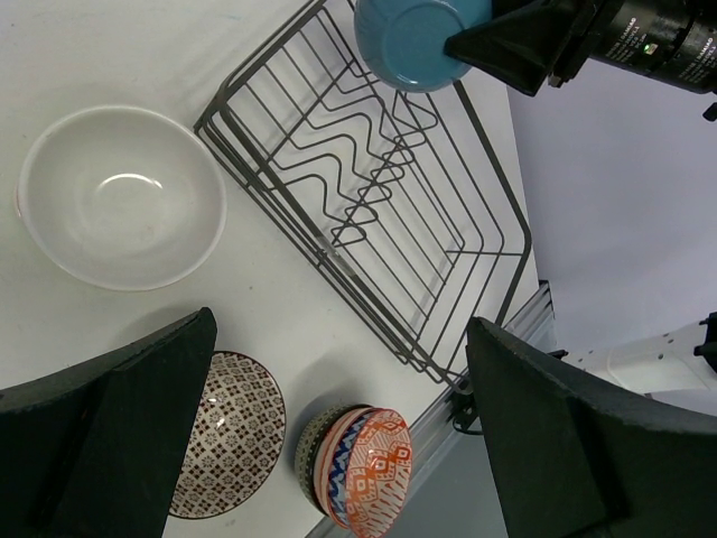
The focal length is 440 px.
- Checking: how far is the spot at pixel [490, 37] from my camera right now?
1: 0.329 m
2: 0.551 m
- 1
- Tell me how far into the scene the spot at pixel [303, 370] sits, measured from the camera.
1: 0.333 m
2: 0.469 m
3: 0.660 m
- 2
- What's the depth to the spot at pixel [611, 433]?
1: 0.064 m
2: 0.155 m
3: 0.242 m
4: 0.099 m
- 1
